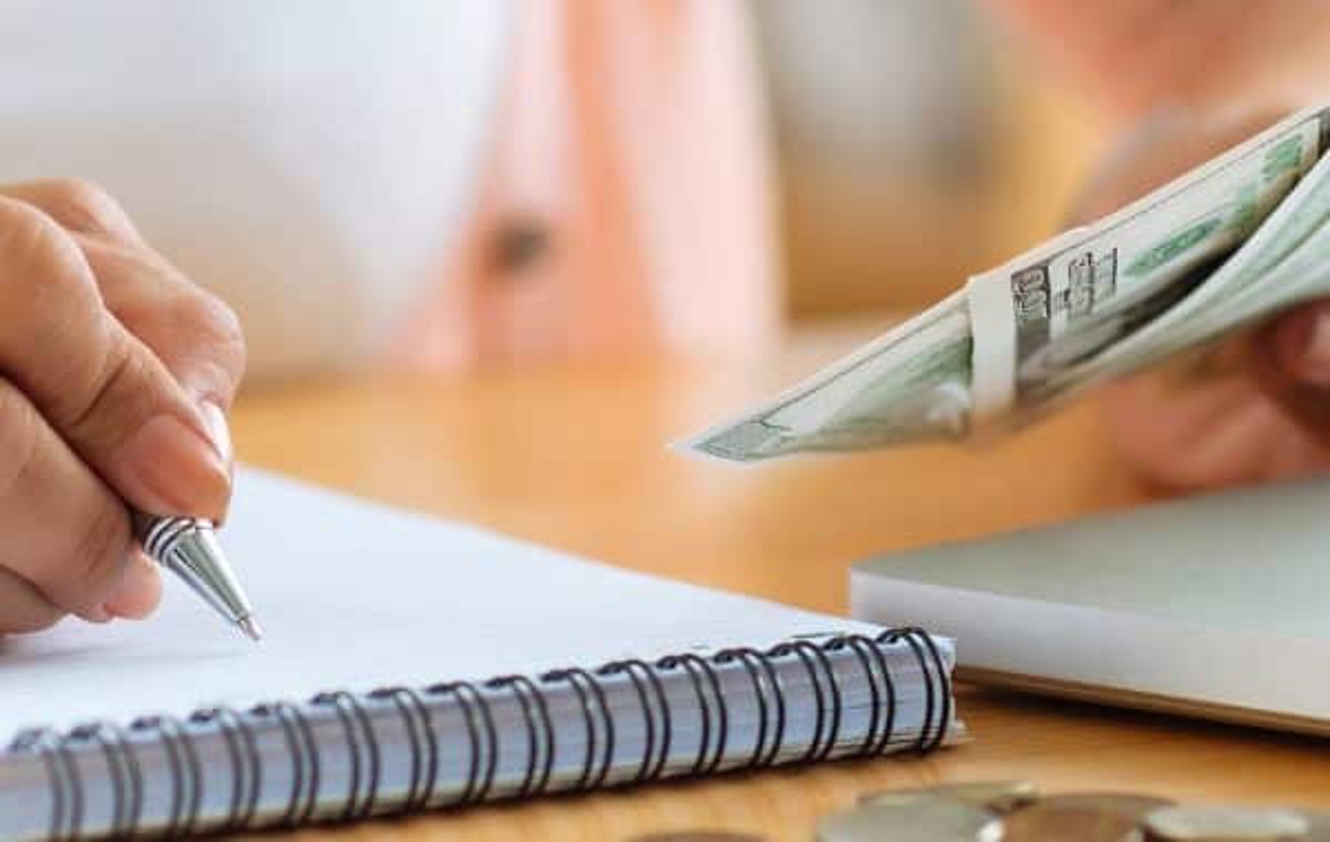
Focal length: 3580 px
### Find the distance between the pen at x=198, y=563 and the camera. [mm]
598 mm

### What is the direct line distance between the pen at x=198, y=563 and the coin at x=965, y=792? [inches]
6 in

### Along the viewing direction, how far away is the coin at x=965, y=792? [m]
0.52 m

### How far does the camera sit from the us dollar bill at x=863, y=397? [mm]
594 mm

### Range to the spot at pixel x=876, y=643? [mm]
558 mm

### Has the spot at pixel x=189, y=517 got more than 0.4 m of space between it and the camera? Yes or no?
yes

